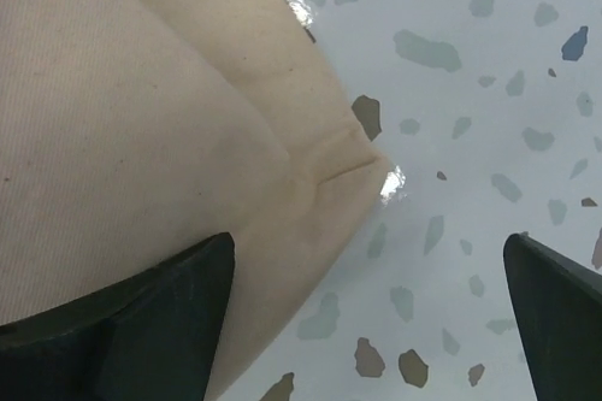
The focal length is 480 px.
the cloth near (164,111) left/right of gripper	left
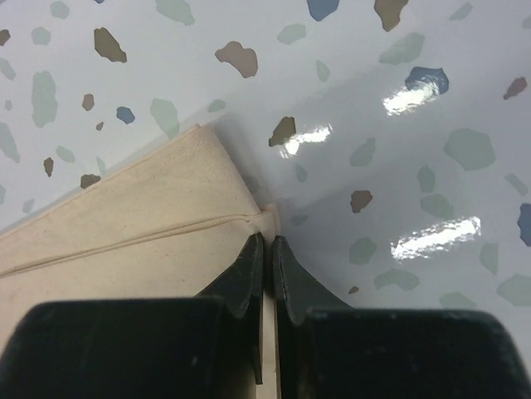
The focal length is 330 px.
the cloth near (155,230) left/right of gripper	left
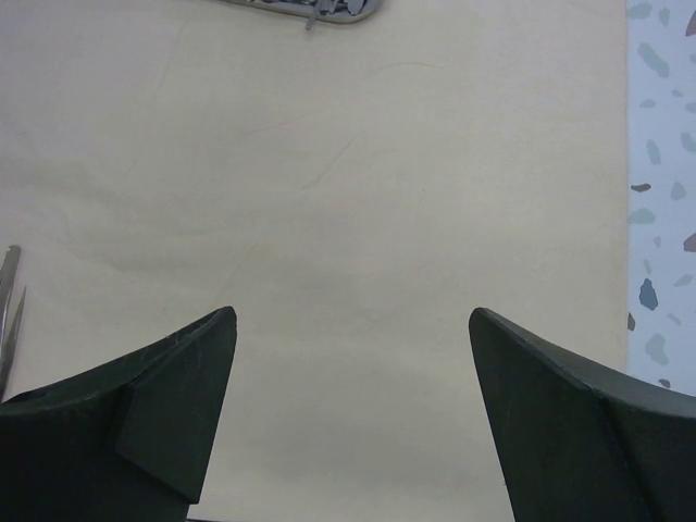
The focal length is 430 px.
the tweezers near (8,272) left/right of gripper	left
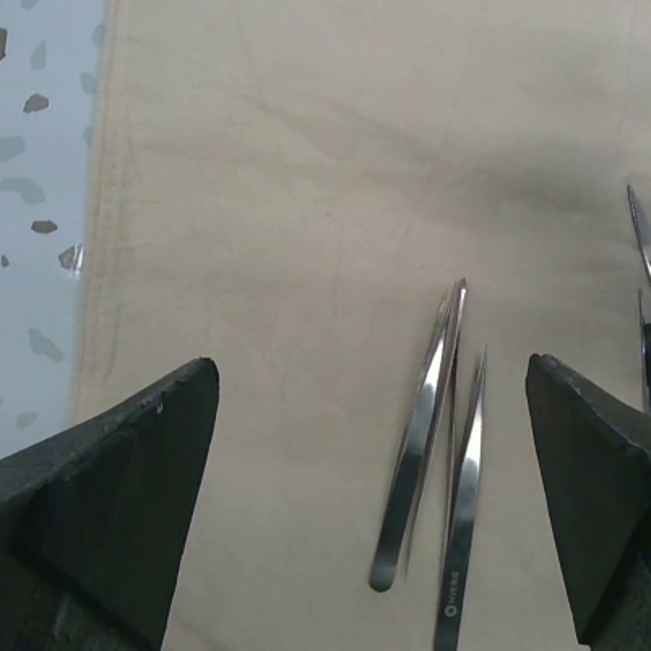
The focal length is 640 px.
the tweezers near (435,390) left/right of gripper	right
